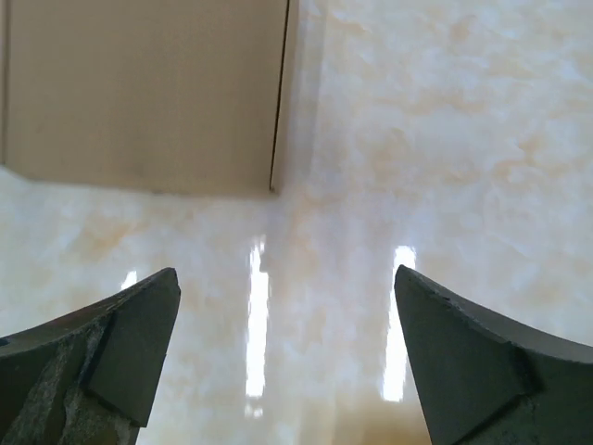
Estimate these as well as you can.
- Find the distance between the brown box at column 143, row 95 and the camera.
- 24.7 centimeters
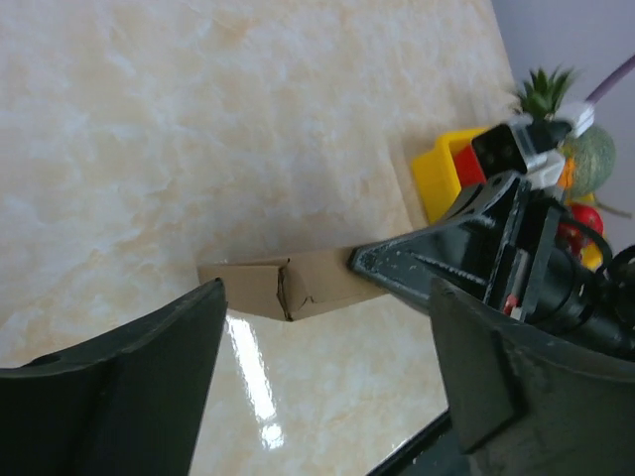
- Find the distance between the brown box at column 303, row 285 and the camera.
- 20.7 centimeters
